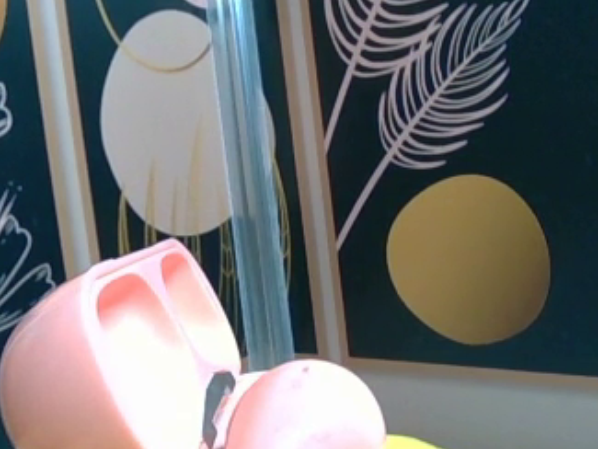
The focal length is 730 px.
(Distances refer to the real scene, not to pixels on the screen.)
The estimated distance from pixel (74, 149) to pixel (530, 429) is 53.7 cm.
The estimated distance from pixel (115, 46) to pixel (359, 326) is 41.2 cm.
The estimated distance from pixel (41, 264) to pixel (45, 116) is 13.5 cm.
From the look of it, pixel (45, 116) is 65.8 cm from the camera.
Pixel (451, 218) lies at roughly 76.9 cm from the camera.
